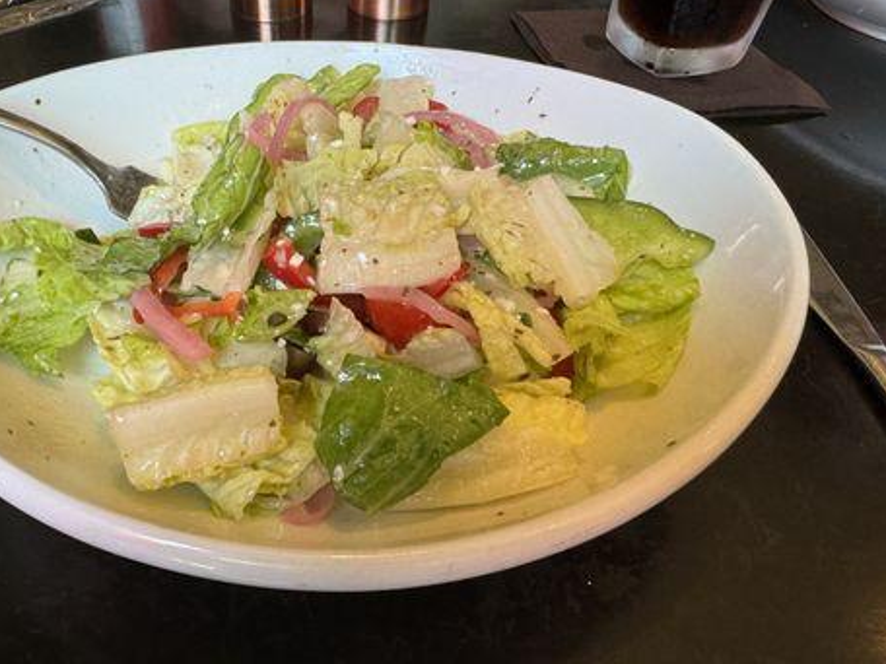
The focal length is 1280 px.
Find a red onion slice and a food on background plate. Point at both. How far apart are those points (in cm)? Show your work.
Red onion slice: at (424, 307), depth ≈ 35.8 cm
Food on background plate: at (354, 303), depth ≈ 36.5 cm
Gap in the image plane ≈ 2.0 cm
Depth gap = 36.5 - 35.8 = 0.7 cm
Distance = √(gap in the image plane² + depth gap²) = √(2.0² + 0.7²) = 2.1 cm
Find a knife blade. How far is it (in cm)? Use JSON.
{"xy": [851, 325], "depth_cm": 40.7}
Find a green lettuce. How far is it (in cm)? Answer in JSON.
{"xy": [45, 288], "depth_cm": 36.6}
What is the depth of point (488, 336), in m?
0.351
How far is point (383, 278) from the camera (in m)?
0.359
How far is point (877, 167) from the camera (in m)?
0.521
